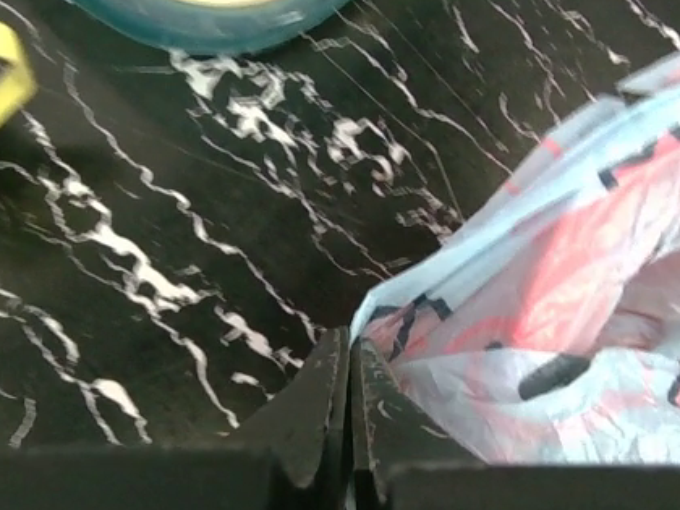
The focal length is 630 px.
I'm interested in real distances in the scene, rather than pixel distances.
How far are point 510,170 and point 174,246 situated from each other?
19.0cm

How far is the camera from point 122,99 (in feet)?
1.117

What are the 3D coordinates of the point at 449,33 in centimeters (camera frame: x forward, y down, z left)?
(36.3, -12.7, -6.3)

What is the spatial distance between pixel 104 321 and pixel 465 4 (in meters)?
0.267

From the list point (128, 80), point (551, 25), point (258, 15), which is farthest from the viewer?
point (551, 25)

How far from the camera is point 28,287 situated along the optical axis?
0.323 m

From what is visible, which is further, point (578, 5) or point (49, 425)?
point (578, 5)

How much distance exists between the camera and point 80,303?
0.324 m

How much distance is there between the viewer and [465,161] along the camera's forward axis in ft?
1.160

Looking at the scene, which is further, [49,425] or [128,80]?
[128,80]

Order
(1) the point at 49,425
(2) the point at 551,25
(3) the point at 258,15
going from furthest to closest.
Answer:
1. (2) the point at 551,25
2. (1) the point at 49,425
3. (3) the point at 258,15

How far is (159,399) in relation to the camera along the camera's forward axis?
32.1 cm

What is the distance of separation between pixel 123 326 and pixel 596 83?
0.298 meters

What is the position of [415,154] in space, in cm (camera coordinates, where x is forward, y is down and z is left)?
(35.1, -5.6, -4.2)

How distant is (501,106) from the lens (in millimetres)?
360

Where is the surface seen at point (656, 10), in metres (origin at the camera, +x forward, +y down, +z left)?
(0.378, -0.149, -0.193)

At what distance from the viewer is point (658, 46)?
37.5 cm

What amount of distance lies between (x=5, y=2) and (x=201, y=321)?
0.656 feet

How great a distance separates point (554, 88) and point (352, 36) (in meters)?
0.121

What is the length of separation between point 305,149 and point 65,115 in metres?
0.127

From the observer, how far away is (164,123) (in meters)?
0.341

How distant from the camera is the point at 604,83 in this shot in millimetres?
368

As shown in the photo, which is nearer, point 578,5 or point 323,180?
point 323,180
